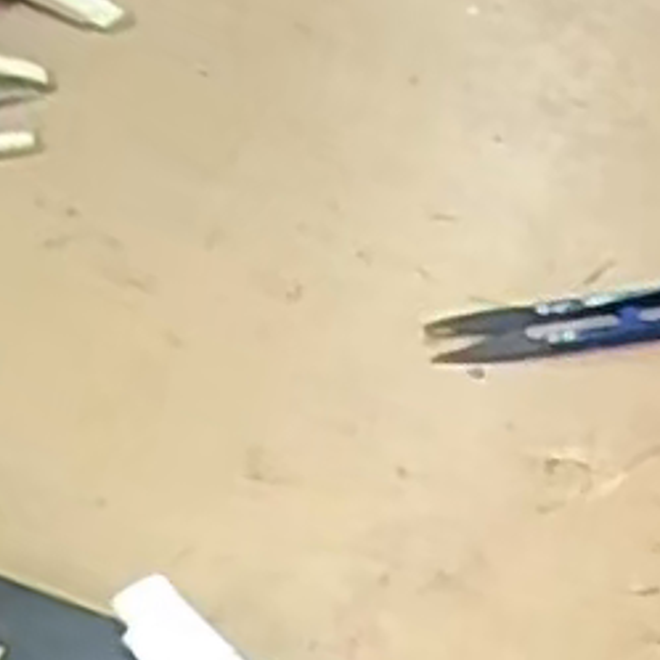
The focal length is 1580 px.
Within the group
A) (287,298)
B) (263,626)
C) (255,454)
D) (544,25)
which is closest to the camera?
(263,626)

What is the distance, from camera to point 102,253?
525 millimetres

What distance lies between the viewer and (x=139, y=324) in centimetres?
49.6

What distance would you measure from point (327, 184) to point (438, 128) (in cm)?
5.7

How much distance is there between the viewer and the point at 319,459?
450 mm

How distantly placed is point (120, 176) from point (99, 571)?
0.564ft

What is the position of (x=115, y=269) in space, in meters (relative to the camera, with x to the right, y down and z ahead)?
(-0.069, -0.020, 0.519)

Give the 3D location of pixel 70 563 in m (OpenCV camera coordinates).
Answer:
(-0.068, 0.062, 0.427)

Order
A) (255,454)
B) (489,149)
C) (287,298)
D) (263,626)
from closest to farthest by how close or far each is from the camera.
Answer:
(263,626)
(255,454)
(287,298)
(489,149)

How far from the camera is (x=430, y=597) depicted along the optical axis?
41.2cm

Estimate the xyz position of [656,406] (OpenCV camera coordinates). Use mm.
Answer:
(96, 23, 461)

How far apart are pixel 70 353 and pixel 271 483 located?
82 mm

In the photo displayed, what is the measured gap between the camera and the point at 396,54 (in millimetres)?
620

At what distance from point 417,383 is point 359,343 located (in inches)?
0.97

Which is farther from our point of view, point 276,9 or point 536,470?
point 276,9

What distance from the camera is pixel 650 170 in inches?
22.09

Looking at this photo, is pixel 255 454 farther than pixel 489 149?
No

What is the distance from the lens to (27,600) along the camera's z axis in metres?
0.380

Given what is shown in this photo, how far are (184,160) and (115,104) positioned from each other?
45 millimetres

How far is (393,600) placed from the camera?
412mm

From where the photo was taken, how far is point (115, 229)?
0.534 metres

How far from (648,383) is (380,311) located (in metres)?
0.088

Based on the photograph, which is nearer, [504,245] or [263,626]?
[263,626]
